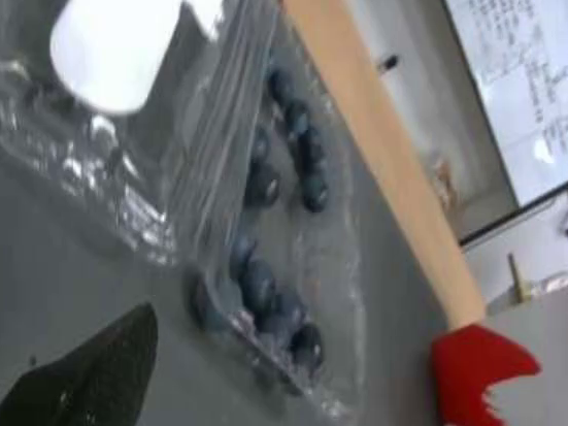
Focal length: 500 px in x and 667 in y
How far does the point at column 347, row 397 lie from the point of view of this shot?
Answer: It's 24.9 cm away.
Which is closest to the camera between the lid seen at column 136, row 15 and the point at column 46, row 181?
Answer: The closer one is the point at column 46, row 181.
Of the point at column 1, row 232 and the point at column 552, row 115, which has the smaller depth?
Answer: The closer one is the point at column 1, row 232.
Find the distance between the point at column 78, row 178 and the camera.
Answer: That's 17.6 cm.
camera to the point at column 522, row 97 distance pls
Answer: 264.6 cm, roughly.
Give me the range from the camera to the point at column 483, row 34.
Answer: It's roughly 249.5 cm from the lens.
